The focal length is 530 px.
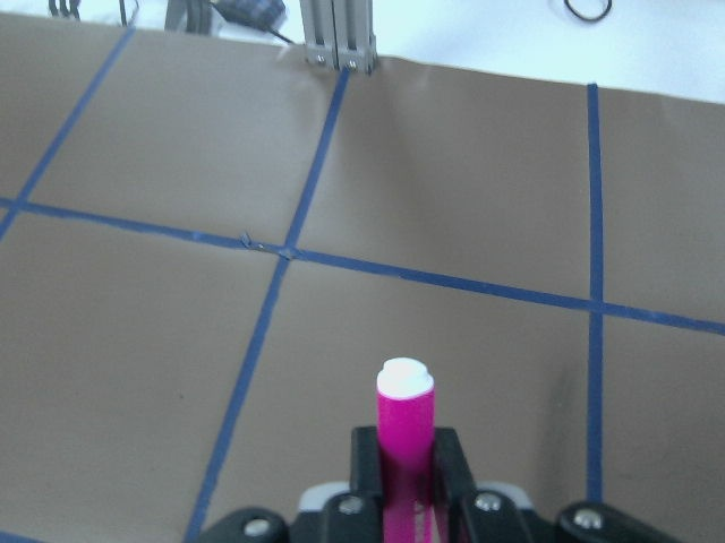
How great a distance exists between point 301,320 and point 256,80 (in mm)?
266

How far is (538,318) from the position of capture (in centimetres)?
39.4

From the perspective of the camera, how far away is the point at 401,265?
419 mm

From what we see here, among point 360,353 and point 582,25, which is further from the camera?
point 582,25

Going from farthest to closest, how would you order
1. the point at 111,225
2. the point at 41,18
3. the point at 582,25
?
the point at 582,25 → the point at 41,18 → the point at 111,225

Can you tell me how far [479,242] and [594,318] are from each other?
0.103m

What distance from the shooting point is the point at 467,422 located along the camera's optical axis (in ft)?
1.177

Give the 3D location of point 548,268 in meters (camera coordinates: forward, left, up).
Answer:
(0.414, -0.144, 0.002)

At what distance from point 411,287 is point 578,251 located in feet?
0.450

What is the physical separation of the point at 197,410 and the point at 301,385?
74 mm

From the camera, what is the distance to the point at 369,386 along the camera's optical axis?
373 mm

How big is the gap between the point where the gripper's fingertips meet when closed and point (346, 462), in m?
0.202

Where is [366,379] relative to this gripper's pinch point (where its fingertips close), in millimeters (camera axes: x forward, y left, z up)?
(215, 11, -19)

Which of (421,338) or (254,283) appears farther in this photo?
(254,283)

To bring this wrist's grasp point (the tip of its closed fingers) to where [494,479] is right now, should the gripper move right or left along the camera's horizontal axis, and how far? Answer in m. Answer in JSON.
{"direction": "right", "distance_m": 0.072}

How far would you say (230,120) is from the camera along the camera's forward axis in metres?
0.499

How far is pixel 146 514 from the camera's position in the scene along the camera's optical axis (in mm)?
337

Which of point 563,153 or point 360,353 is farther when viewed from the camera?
point 563,153

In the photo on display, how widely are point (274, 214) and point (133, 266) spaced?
12.1 cm

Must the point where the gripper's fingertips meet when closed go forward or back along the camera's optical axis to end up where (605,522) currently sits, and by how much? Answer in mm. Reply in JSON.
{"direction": "back", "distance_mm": 57}

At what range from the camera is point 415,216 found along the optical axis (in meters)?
0.441

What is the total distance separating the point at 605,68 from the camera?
2.075 feet

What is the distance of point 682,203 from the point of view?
1.444 feet

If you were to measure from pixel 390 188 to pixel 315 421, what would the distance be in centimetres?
20.6

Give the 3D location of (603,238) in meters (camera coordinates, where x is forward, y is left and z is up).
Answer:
(0.426, -0.193, 0.027)

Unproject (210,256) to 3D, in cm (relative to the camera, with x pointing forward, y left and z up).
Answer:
(42.8, 12.6, 1.2)

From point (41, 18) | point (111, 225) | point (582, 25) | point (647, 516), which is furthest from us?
point (582, 25)
